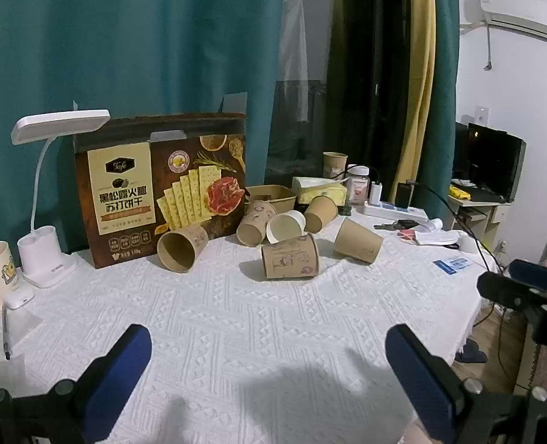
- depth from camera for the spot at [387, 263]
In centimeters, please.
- 52.1 cm.
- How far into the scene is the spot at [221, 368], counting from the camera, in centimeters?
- 27.7 cm.
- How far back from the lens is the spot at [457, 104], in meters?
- 1.669 m.
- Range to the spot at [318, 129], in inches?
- 56.3 in.
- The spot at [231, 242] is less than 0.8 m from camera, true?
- Yes.
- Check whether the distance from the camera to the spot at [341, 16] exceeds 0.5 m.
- Yes.
